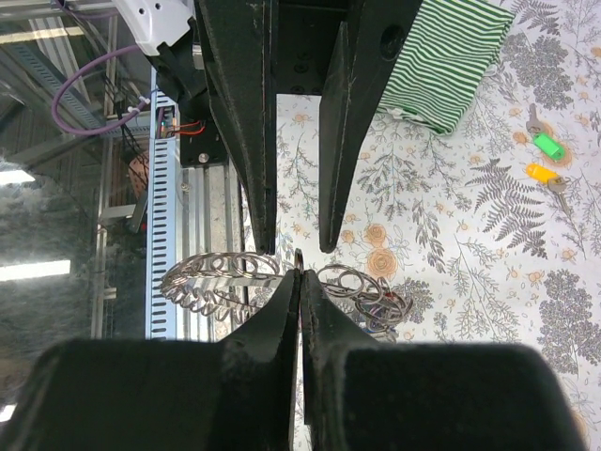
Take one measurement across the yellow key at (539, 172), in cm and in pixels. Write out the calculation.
Physical size ≈ 3.6 cm
Endpoints: (527, 166), (550, 178)
Apparent size = √((550 - 527)² + (178 - 166)²) = 26 px
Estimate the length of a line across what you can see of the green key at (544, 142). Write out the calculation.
Physical size ≈ 5.1 cm
Endpoints: (535, 134), (562, 157)
Apparent size = √((562 - 535)² + (157 - 134)²) = 35 px
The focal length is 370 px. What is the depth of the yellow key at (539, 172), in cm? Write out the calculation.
Depth = focal length · physical size / apparent size = 370 · 3.6 / 26 = 51.2 cm
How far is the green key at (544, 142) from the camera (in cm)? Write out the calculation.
Depth = focal length · physical size / apparent size = 370 · 5.1 / 35 = 53.9 cm
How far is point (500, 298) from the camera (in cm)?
47.6
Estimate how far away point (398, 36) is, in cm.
11.5
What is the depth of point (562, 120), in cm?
55.4
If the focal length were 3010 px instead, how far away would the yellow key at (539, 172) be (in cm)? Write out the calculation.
Depth = focal length · physical size / apparent size = 3010 · 3.6 / 26 = 416.8 cm
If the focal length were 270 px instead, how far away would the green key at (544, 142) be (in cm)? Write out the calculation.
Depth = focal length · physical size / apparent size = 270 · 5.1 / 35 = 39.3 cm
